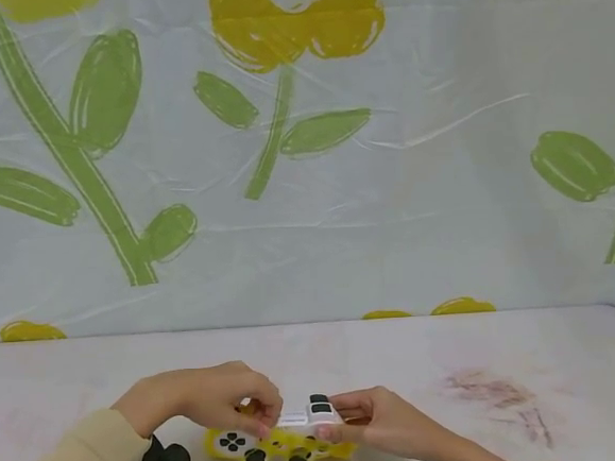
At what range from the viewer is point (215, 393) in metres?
0.421

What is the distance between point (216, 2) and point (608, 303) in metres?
0.669

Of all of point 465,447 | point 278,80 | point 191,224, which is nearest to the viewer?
point 465,447

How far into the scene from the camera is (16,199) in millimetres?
534

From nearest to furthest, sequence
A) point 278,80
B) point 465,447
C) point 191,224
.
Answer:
point 465,447, point 278,80, point 191,224

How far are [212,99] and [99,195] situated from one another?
7.21 inches

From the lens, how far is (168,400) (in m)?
0.396

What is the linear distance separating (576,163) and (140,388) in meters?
0.533

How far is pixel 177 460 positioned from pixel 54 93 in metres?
0.403

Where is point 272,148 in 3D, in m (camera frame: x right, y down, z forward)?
(-0.039, -0.094, 0.536)

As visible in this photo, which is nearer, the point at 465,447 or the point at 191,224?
the point at 465,447

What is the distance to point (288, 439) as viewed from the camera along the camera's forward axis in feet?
1.577

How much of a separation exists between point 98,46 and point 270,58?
0.529 feet

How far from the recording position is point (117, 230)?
0.581 metres

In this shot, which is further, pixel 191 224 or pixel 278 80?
pixel 191 224

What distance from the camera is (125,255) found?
60.4 centimetres

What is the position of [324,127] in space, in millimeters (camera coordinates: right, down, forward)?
(15, -116, 537)

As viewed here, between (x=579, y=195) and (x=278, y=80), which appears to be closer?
(x=278, y=80)

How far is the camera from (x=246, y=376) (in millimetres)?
452

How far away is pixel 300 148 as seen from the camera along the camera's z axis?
0.544 meters

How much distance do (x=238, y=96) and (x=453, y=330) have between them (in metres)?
0.462

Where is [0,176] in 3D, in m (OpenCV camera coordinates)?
(-0.337, -0.068, 0.513)

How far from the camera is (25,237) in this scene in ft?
1.875
